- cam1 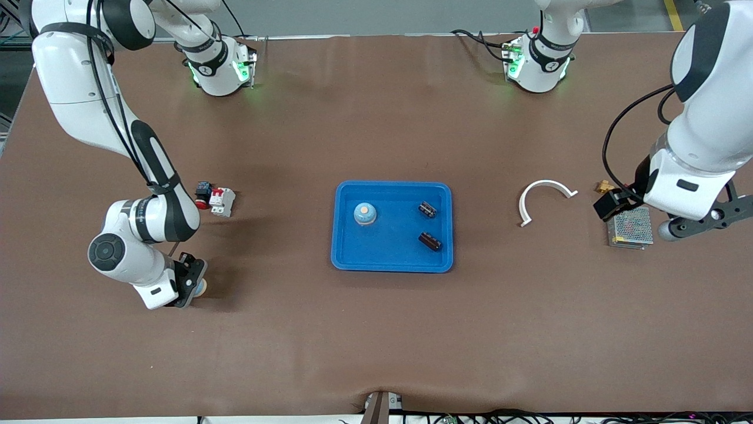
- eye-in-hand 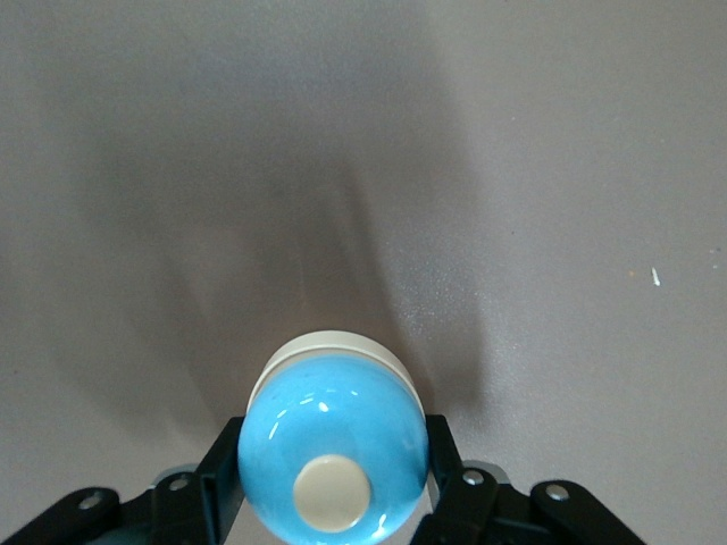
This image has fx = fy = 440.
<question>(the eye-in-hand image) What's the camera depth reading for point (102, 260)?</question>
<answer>14.2 centimetres.</answer>
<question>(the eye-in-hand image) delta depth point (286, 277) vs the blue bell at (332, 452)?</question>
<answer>3.0 centimetres.</answer>
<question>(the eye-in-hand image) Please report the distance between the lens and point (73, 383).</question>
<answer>14.7 centimetres.</answer>
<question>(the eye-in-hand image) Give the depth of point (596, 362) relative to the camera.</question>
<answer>15.0 centimetres.</answer>
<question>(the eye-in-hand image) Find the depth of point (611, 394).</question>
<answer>15.1 centimetres.</answer>
